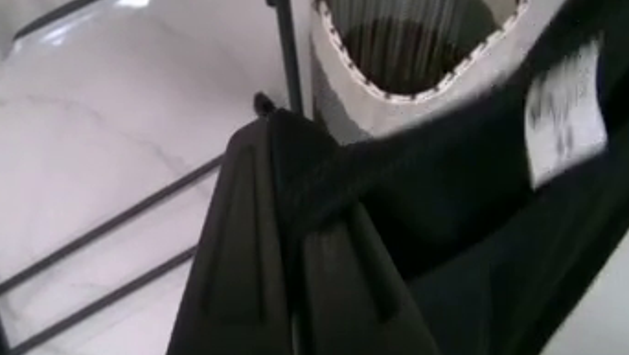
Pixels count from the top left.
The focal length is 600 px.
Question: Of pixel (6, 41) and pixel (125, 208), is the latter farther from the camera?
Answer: No

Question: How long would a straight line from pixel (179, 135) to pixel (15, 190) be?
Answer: 0.39 m

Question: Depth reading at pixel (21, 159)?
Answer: 1.32 m

